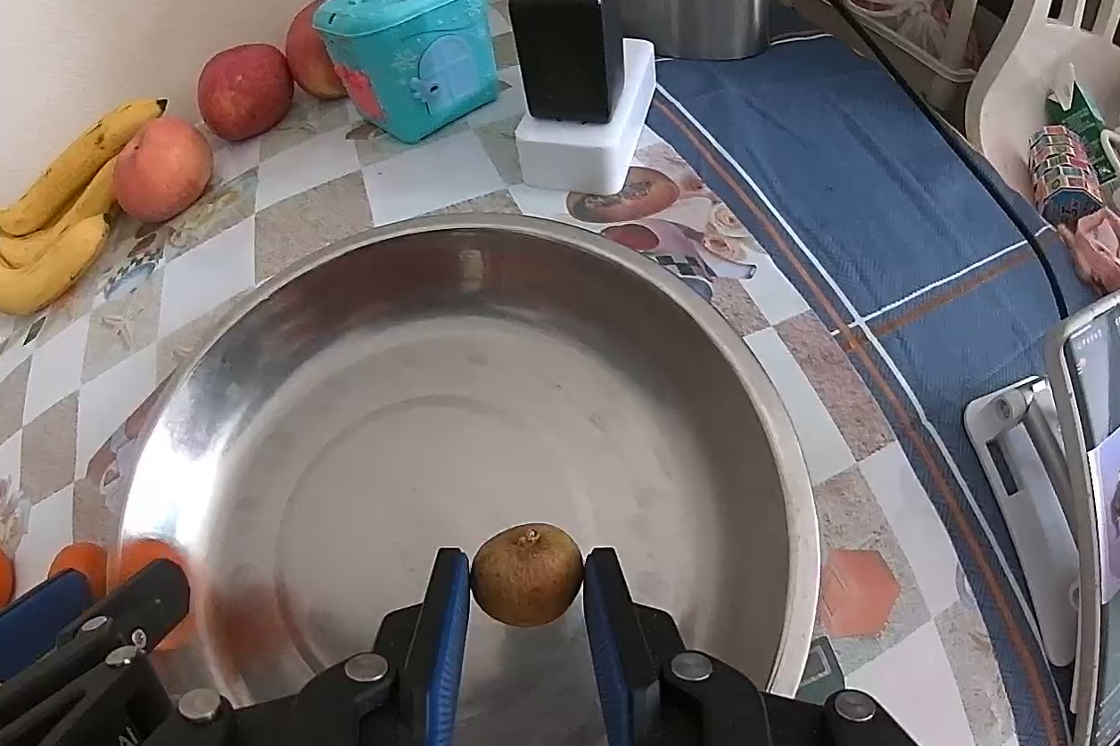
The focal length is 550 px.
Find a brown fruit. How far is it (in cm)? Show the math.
Position in the image: (530, 566)
Endpoints: (527, 525), (527, 627)
Size in pixels = 627 - 525 = 102 px
Actual size ~ 2.3 cm
Depth = focal length * actual size / size in pixels = 550 * 2.3 / 102 = 12.4 cm
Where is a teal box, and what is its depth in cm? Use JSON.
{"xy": [406, 39], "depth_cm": 21.6}
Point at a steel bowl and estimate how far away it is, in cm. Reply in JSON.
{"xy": [431, 385], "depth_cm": 20.3}
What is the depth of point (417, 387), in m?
0.204
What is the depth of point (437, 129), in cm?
27.5
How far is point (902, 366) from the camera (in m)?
0.175
